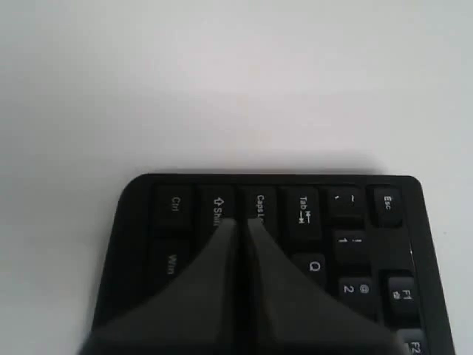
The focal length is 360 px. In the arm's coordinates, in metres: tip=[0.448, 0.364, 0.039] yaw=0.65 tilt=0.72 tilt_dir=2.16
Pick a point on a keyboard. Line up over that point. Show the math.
Keyboard: pixel (353, 232)
Spot straight below the gripper: (230, 274)
Offset right in the image ~ 0.052 m
Offset up in the image ~ 0.017 m
Image right, in the arm's axes = (cos(yaw), sin(yaw)) = (cos(0.65), sin(0.65)) = (0.796, 0.605)
Image up, in the arm's axes = (-sin(yaw), cos(yaw)) = (-0.605, 0.796)
Move = offset right * image right + offset up * image up = 0.052 * (0.796, 0.605) + 0.017 * (-0.605, 0.796) = (0.031, 0.045) m
Goal = tip + move = (0.448, 0.364) + (0.031, 0.045) = (0.479, 0.409) m
Distance to move = sqrt(0.031**2 + 0.045**2) = 0.055 m
Lined up before moving (within 0.02 m)? 0.055 >= 0.02, so no
